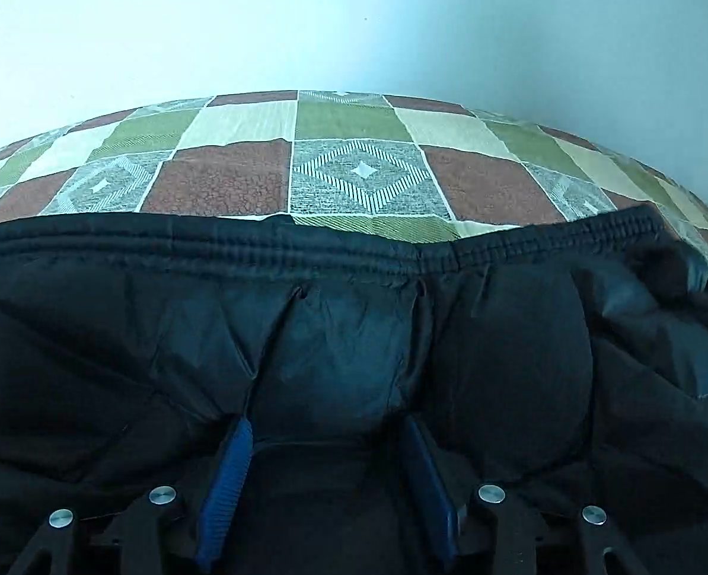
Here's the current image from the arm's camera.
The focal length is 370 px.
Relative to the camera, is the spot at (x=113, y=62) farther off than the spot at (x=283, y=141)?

Yes

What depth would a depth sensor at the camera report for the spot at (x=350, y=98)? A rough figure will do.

38 centimetres

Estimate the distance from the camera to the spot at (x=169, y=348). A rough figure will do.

10 centimetres

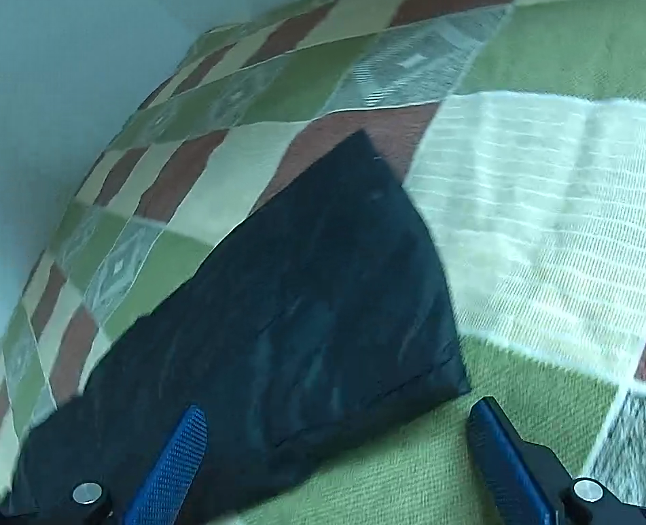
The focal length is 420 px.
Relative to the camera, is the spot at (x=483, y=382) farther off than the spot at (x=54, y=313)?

No

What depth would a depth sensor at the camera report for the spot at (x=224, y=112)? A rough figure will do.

39 centimetres

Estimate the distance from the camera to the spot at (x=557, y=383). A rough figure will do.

10 centimetres

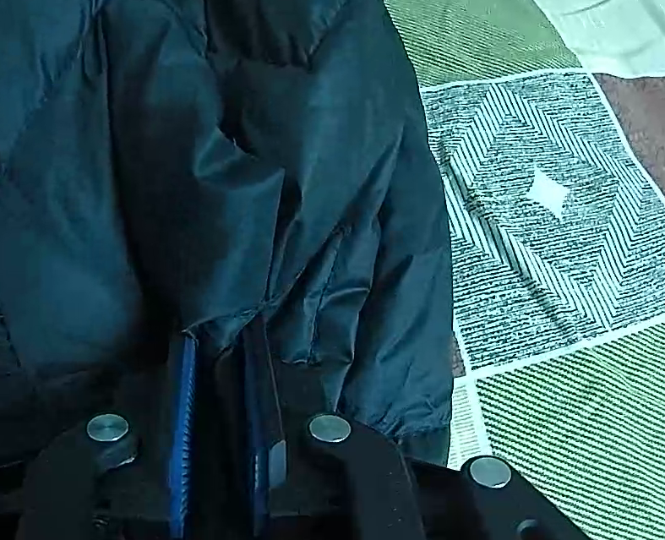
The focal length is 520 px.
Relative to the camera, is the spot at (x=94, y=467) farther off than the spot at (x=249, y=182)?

No

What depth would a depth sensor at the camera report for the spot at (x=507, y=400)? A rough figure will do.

14 centimetres

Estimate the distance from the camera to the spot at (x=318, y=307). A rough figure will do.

12 centimetres

